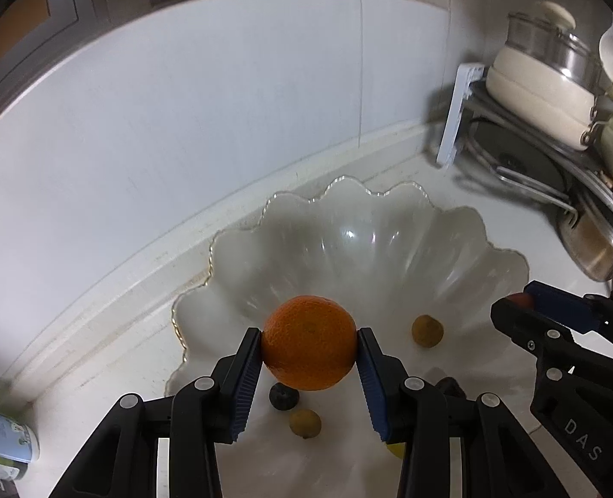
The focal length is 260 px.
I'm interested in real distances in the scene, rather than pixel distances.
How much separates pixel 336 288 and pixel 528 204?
35.3 cm

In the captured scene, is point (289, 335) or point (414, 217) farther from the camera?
point (414, 217)

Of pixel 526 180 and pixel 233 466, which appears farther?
pixel 526 180

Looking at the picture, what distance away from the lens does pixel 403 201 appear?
0.753 feet

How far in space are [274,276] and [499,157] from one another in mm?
401

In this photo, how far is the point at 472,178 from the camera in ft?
1.126

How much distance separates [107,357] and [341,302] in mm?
261

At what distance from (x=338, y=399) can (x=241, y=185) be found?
21.0cm

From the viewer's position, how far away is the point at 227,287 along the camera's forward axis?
19.9 centimetres

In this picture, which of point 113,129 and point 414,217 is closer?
point 113,129

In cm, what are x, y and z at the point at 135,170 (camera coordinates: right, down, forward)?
(-13.3, -6.4, 17.0)

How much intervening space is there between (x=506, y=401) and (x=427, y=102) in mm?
397

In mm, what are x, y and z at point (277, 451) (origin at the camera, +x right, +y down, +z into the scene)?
(-22, 146, 149)

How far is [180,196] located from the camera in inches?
8.40

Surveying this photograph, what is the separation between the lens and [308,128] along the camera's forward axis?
25.3cm

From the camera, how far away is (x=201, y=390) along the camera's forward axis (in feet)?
0.228

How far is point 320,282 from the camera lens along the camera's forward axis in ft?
0.773

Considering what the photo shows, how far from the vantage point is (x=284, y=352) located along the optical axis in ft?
0.332

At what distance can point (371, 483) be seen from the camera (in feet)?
0.444

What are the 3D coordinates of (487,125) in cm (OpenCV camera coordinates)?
(32.6, -23.3, 36.0)

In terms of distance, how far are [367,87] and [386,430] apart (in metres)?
0.309

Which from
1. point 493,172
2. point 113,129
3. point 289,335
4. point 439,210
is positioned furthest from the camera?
point 493,172

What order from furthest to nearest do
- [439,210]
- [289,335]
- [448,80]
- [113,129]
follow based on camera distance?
1. [448,80]
2. [439,210]
3. [113,129]
4. [289,335]
